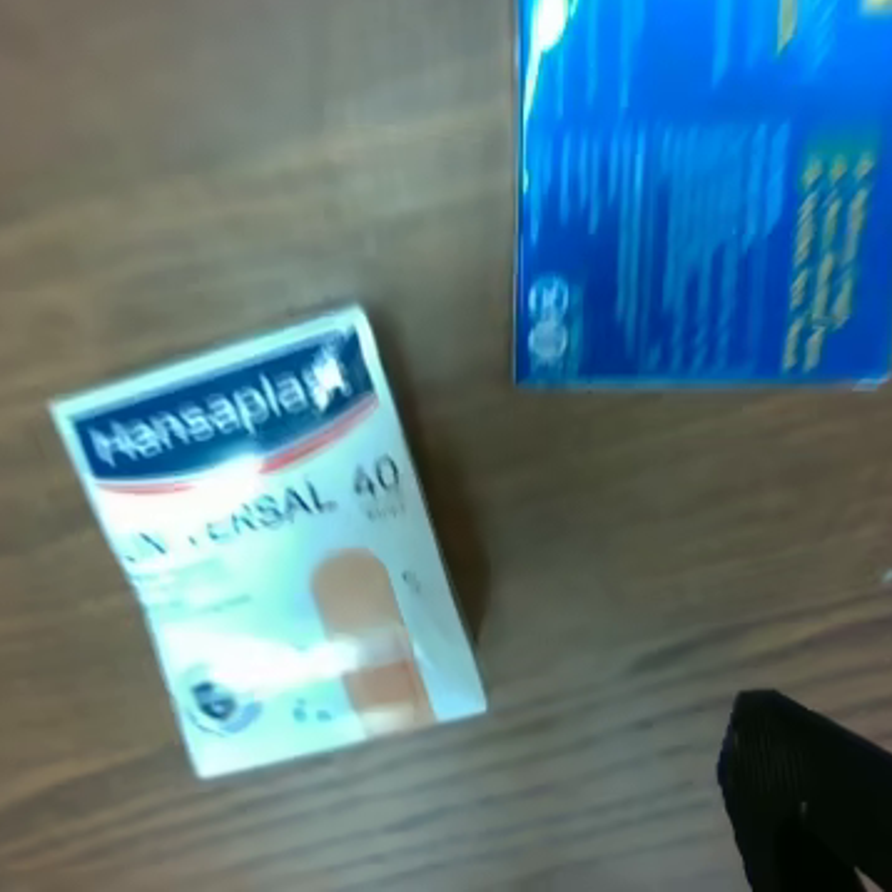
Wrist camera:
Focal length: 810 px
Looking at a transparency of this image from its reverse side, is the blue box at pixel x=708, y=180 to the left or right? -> Left
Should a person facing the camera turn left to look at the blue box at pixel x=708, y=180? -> Yes
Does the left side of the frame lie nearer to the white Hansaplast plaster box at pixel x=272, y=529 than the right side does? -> Yes
